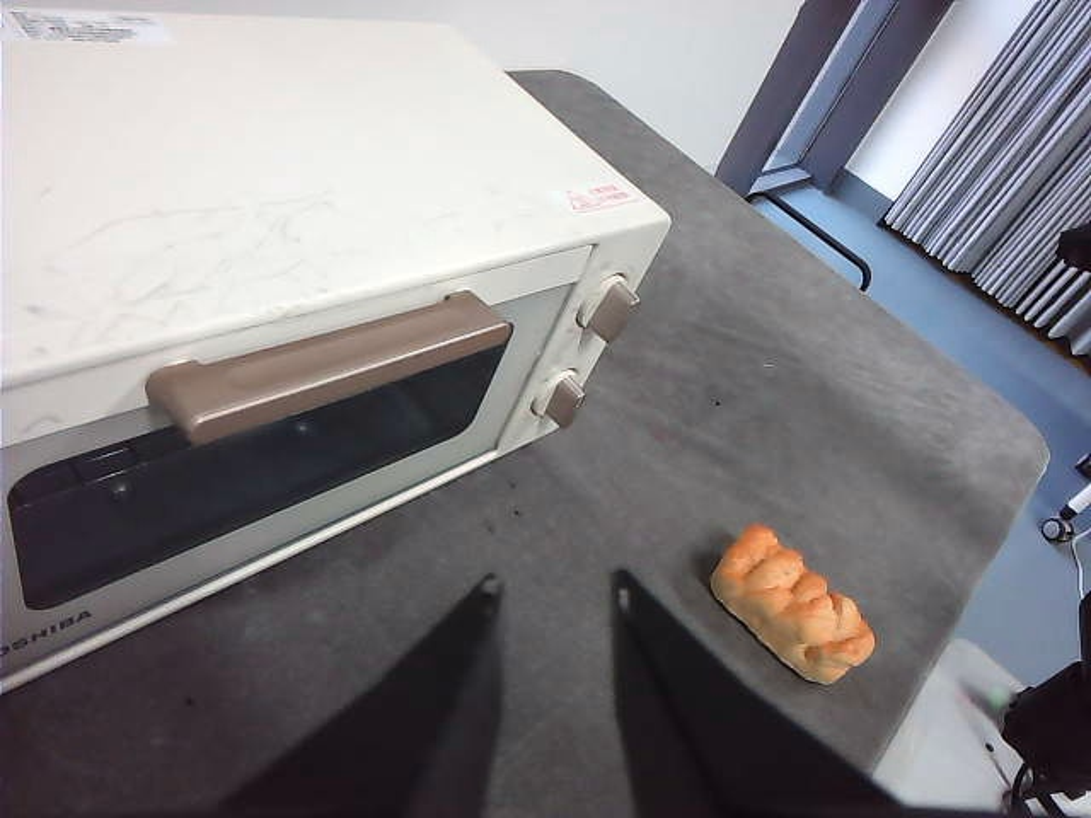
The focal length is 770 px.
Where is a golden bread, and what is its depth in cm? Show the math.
Position in the image: (791, 602)
Endpoints: (762, 644), (822, 576)
Size in the image = √((822 − 762)² + (644 − 576)²) = 91 px
True size ≈ 5.8 cm
Depth = focal length × true size / size in the image = 770 × 5.8 / 91 = 49.1 cm
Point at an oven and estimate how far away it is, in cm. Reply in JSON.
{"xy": [256, 222], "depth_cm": 28.7}
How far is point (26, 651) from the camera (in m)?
0.307
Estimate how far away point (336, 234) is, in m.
0.300
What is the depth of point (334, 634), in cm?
40.6
